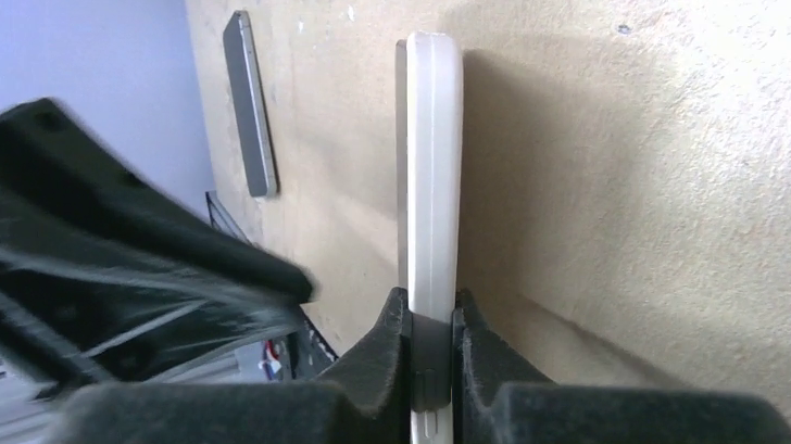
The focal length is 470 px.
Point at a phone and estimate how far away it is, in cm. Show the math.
Position in the image: (236, 35)
Edges: (234, 12), (264, 197)
Apparent size = √((264 - 234)² + (197 - 12)²) = 187 px
Physical size ≈ 14.5 cm
Distance = focal length · physical size / apparent size = 470 · 14.5 / 187 = 36.4 cm
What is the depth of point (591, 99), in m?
0.123
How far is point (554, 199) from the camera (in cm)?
14.1
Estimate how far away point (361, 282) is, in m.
0.281
